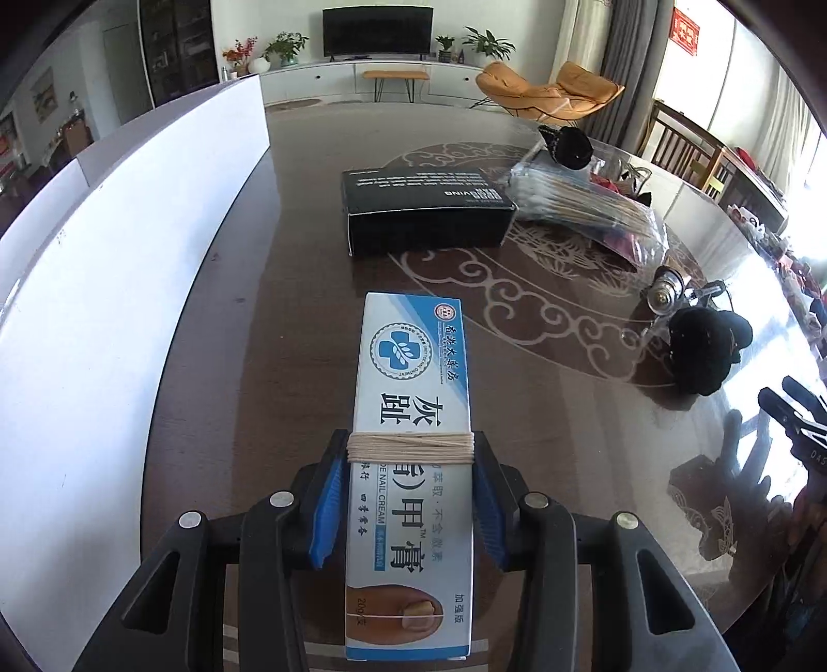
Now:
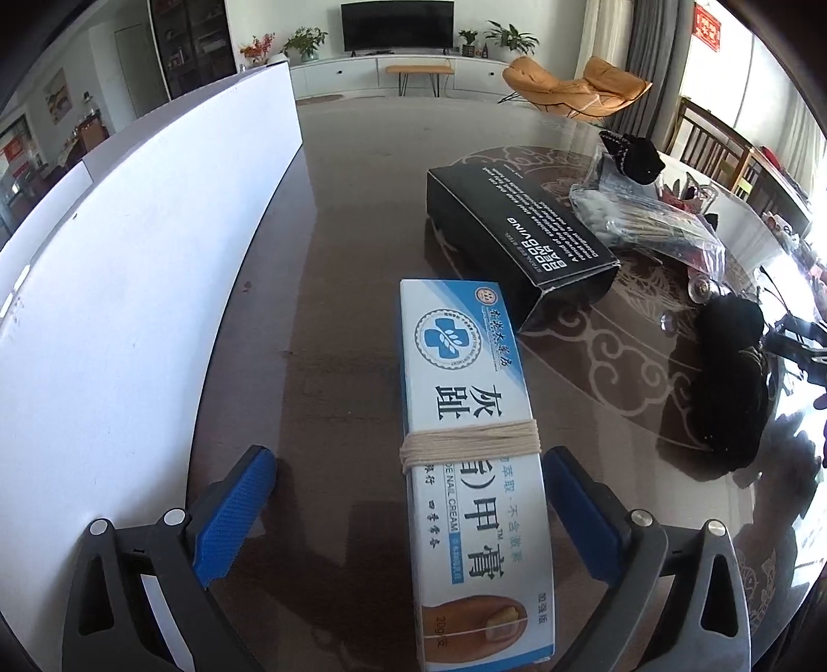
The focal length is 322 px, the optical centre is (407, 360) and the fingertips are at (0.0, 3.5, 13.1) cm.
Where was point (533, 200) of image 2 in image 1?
[458, 185]
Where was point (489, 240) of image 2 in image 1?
[414, 225]
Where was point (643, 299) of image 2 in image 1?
[552, 258]
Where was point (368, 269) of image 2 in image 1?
[329, 255]
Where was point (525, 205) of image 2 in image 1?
[450, 189]
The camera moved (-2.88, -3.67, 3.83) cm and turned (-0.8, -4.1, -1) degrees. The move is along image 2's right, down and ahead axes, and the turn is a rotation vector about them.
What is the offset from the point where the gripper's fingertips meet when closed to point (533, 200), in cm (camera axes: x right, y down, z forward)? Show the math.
Same point in image 1: (458, 185)
Lens distortion: too large to triangulate
Estimated depth ≈ 14.9 cm
Right of the camera ≈ 6.9 cm
Down from the camera ≈ -8.6 cm
Offset = (right, down, depth) - fingertips = (6.9, -8.6, 14.9) - (0.0, 3.5, 13.1) = (6.9, -12.1, 1.8) cm
Between the fingers? no
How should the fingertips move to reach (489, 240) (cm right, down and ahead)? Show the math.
Same point in image 1: (414, 225)
Lens distortion: too large to triangulate
Estimated depth ≈ 13.7 cm
Right of the camera ≈ 3.8 cm
Down from the camera ≈ -5.5 cm
Offset = (right, down, depth) - fingertips = (3.8, -5.5, 13.7) - (0.0, 3.5, 13.1) = (3.8, -9.0, 0.6) cm
Between the fingers? no
